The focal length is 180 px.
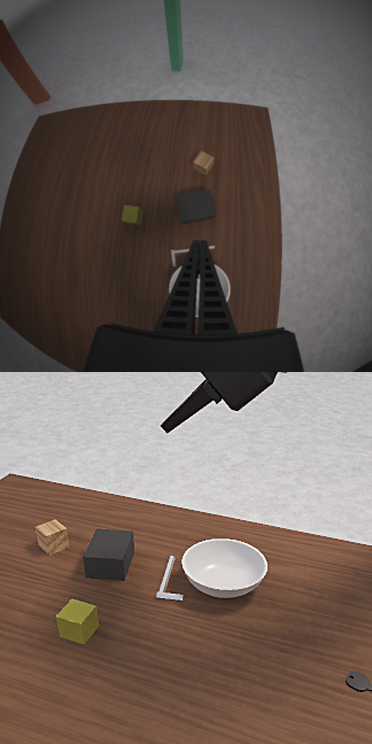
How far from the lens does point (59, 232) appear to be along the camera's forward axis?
0.345m

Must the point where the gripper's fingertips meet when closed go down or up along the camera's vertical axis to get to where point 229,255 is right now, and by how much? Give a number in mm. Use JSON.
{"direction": "down", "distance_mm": 79}

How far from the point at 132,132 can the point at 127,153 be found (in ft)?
0.196

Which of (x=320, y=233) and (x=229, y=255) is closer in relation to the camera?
(x=229, y=255)

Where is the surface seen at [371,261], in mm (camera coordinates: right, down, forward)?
(1376, 588, 742)

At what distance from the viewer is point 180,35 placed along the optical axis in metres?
1.194

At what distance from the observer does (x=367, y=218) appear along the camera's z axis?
86.1cm

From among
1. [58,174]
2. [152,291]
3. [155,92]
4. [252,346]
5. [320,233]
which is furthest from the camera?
[155,92]

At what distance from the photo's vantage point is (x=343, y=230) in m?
0.869

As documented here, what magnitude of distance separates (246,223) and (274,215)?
0.061 m

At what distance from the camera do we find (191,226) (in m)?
0.331

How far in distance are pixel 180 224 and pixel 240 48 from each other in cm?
223.2

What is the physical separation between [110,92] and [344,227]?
223.9 cm

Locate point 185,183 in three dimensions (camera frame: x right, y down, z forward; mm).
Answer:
(-1, -5, 362)

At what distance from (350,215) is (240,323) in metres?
1.255

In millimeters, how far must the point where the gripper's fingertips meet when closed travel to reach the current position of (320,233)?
1153

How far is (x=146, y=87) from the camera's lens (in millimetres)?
1430

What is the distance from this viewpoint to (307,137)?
1.138 m

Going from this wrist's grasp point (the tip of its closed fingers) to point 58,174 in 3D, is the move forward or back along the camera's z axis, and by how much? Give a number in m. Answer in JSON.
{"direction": "forward", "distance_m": 0.257}

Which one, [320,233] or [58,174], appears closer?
[58,174]

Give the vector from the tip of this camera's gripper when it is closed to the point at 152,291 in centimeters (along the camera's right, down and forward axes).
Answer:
(-7.8, 14.6, 15.1)

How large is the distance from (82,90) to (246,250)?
2080 millimetres

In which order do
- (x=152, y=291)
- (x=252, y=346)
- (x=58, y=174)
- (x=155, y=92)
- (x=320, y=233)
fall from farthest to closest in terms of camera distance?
(x=155, y=92)
(x=320, y=233)
(x=58, y=174)
(x=152, y=291)
(x=252, y=346)

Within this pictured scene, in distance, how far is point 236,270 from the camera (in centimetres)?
29.5

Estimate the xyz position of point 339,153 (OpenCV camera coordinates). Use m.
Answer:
(1.242, -0.269, 1.070)

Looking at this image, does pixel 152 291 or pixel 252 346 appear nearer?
pixel 252 346

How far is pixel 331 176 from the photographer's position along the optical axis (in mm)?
1013
